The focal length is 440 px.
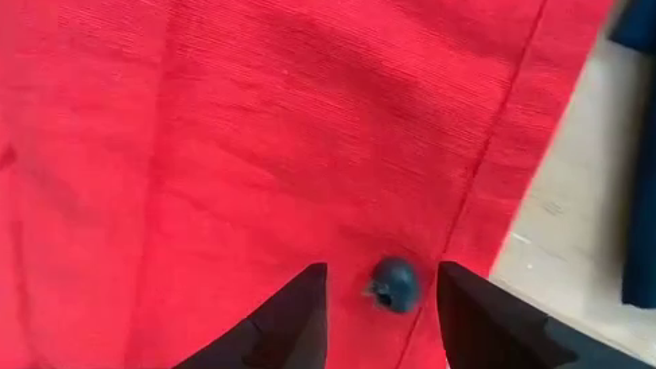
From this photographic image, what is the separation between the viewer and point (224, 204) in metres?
0.124

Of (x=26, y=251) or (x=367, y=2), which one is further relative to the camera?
(x=26, y=251)

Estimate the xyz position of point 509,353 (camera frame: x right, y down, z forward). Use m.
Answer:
(0.028, 0.026, 0.065)

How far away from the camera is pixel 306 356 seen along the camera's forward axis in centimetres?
7.6

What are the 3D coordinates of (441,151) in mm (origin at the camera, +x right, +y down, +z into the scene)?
(30, -9, 113)

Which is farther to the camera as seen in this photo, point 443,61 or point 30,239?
point 30,239

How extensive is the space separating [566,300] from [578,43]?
69mm

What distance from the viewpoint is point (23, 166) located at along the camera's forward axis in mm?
125

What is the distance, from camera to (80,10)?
117 mm

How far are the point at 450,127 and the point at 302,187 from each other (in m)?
0.043

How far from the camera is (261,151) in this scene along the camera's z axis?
0.394ft

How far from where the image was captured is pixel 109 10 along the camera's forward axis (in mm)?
115

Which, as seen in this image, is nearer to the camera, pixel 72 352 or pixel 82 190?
pixel 82 190

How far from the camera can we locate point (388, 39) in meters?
0.109

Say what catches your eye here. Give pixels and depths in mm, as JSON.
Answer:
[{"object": "small dark blue ball", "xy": [394, 283], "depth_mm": 120}]

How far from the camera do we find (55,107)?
122 mm

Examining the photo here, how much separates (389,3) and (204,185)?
0.224ft
